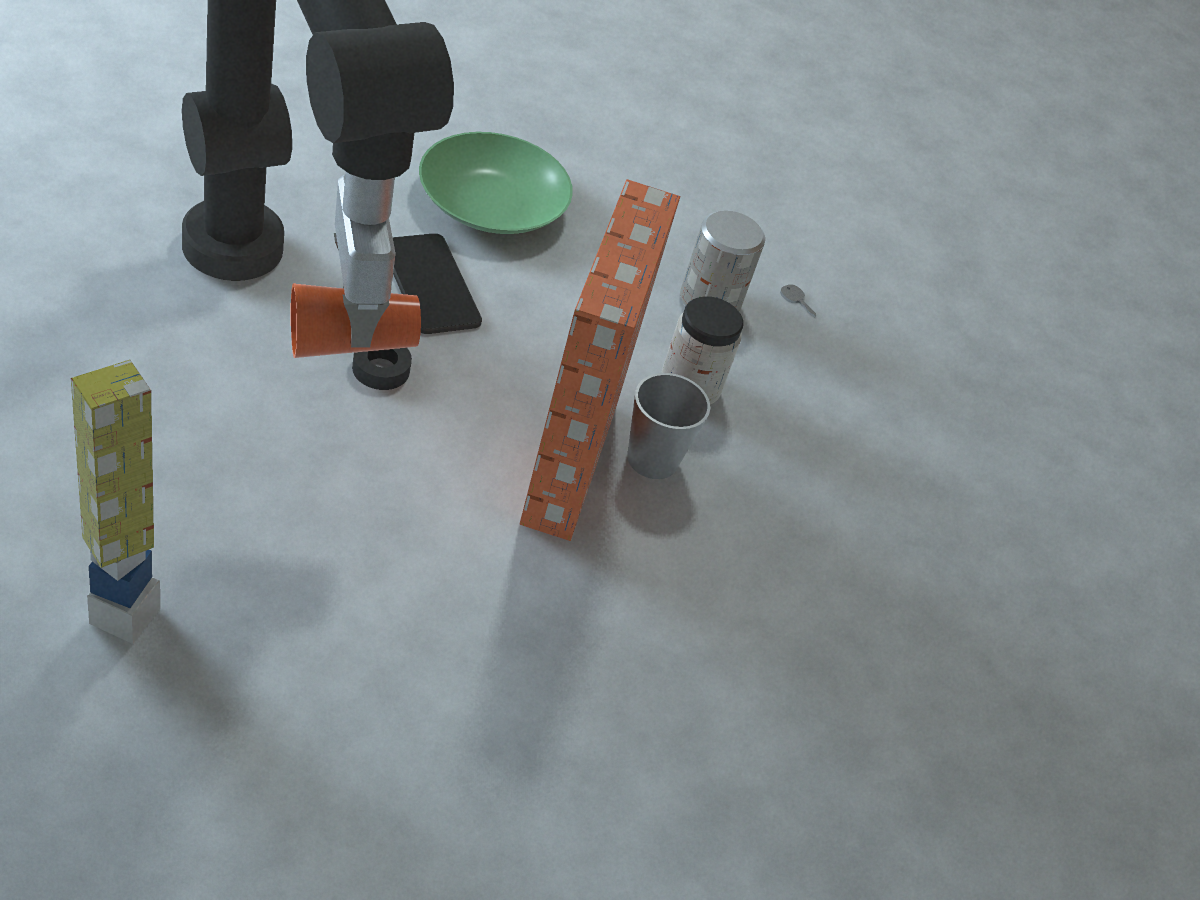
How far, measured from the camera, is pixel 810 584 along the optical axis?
1.514m

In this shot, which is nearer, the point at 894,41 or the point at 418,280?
the point at 418,280

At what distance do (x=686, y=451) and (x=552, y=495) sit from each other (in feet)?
0.565

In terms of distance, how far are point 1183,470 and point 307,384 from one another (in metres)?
0.995

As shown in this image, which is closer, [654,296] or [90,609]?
[90,609]

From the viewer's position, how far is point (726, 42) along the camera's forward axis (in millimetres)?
2167

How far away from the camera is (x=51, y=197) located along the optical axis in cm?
166.7

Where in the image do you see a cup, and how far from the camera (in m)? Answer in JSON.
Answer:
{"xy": [333, 325], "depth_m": 1.313}

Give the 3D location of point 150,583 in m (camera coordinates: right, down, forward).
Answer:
(-0.387, 0.115, 1.306)

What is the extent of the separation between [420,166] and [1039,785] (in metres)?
0.967

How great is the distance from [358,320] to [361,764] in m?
0.376

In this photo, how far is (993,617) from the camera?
153.4cm

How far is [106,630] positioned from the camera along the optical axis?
1.312 metres

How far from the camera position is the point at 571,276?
1.756m

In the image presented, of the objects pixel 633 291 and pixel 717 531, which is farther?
pixel 717 531

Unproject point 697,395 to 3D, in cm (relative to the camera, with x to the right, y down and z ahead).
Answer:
(9.9, -5.6, 154.4)

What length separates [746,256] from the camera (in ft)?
5.511

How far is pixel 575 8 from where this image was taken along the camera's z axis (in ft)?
7.040
